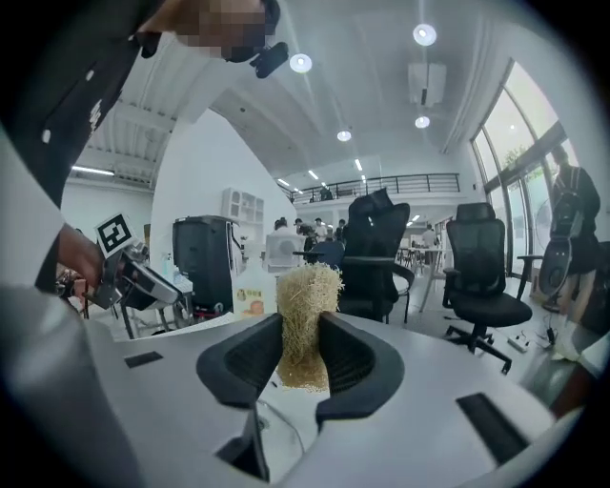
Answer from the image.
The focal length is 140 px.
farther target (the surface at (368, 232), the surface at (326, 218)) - The surface at (326, 218)
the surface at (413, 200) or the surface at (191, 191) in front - The surface at (191, 191)
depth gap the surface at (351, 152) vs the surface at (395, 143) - 103 cm
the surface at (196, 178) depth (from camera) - 202 cm
